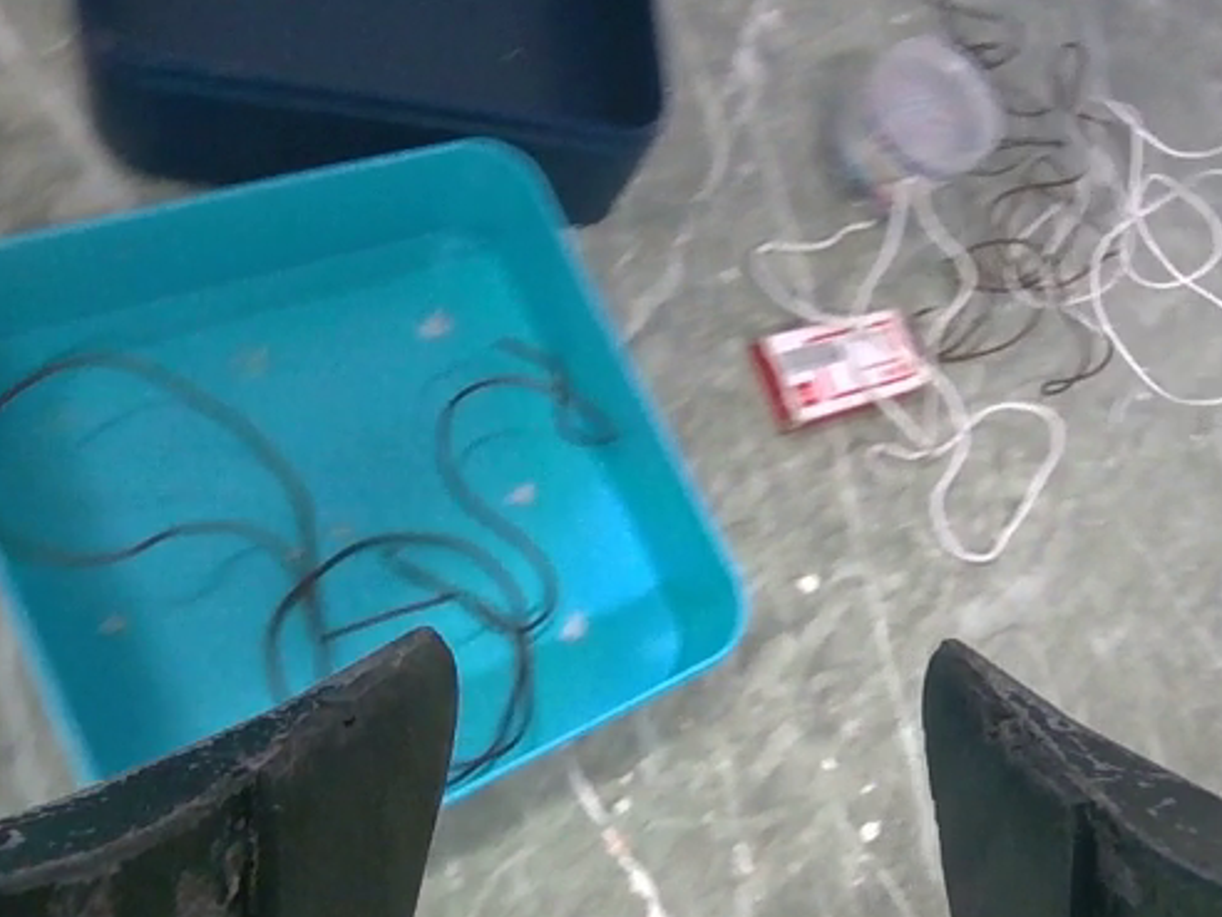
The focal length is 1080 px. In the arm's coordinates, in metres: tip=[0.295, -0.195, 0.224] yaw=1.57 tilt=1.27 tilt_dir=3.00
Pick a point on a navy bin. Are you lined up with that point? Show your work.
Navy bin: at (296, 48)
Spot straight below the gripper: (419, 797)
Error right in the picture ≈ -0.074 m
Error up in the picture ≈ 0.258 m
Picture right, in the arm's axes = (cos(yaw), sin(yaw)) = (cos(1.57), sin(1.57)) = (0.001, 1.000)
Picture up, in the arm's axes = (-sin(yaw), cos(yaw)) = (-1.000, 0.001)
Move = error right * picture right + error up * picture up = -0.074 * (0.001, 1.000) + 0.258 * (-1.000, 0.001) = (-0.258, -0.074) m
Goal = tip + move = (0.295, -0.195) + (-0.258, -0.074) = (0.037, -0.269) m
Length of the move = sqrt((-0.258)^2 + (-0.074)^2) = 0.268 m
Lined up (within 0.02 m)? 0.268 >= 0.02, so no
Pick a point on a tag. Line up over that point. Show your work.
Tag: at (830, 366)
Spot straight below the gripper: (419, 797)
Error right in the picture ≈ 0.139 m
Error up in the picture ≈ 0.175 m
Picture right, in the arm's axes = (cos(yaw), sin(yaw)) = (cos(1.57), sin(1.57)) = (0.001, 1.000)
Picture up, in the arm's axes = (-sin(yaw), cos(yaw)) = (-1.000, 0.001)
Move = error right * picture right + error up * picture up = 0.139 * (0.001, 1.000) + 0.175 * (-1.000, 0.001) = (-0.175, 0.139) m
Goal = tip + move = (0.295, -0.195) + (-0.175, 0.139) = (0.120, -0.056) m
Length of the move = sqrt((-0.175)^2 + 0.139^2) = 0.223 m
Lined up before the move (within 0.02 m)? 0.223 >= 0.02, so no
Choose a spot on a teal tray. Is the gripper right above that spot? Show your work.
Teal tray: at (356, 287)
Spot straight below the gripper: (419, 797)
Error right in the picture ≈ -0.041 m
Error up in the picture ≈ 0.168 m
Picture right, in the arm's axes = (cos(yaw), sin(yaw)) = (cos(1.57), sin(1.57)) = (0.001, 1.000)
Picture up, in the arm's axes = (-sin(yaw), cos(yaw)) = (-1.000, 0.001)
Move = error right * picture right + error up * picture up = -0.041 * (0.001, 1.000) + 0.168 * (-1.000, 0.001) = (-0.168, -0.041) m
Goal = tip + move = (0.295, -0.195) + (-0.168, -0.041) = (0.127, -0.236) m
Length of the move = sqrt((-0.168)^2 + (-0.041)^2) = 0.173 m
Lined up (within 0.02 m)? 0.173 >= 0.02, so no
